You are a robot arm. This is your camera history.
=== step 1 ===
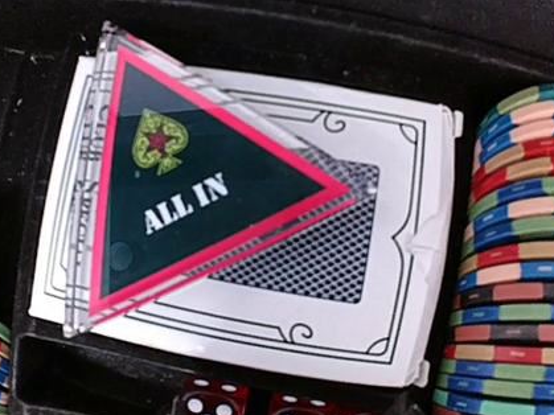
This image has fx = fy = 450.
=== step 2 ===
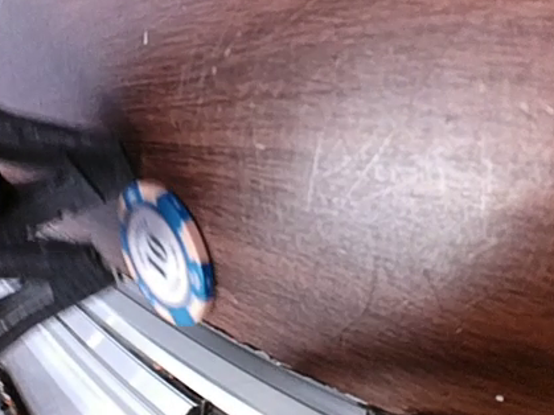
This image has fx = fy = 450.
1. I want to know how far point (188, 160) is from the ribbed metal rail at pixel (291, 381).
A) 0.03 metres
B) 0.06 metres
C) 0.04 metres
B
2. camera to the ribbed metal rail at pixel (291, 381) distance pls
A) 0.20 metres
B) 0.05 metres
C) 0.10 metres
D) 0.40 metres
C
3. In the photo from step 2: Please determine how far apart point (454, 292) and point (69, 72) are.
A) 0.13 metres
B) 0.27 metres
A
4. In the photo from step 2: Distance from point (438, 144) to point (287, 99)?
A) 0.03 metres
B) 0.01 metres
A
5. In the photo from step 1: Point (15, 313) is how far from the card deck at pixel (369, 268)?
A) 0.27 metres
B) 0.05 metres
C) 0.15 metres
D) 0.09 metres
D
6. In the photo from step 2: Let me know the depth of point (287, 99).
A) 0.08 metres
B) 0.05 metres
A
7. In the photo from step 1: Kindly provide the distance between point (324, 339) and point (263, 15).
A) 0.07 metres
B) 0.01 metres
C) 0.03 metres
A
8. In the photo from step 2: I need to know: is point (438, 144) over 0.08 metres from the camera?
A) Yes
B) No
B
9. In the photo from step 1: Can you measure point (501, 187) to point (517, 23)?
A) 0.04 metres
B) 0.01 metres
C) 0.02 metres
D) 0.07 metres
A
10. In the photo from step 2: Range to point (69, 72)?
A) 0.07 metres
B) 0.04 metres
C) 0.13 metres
C
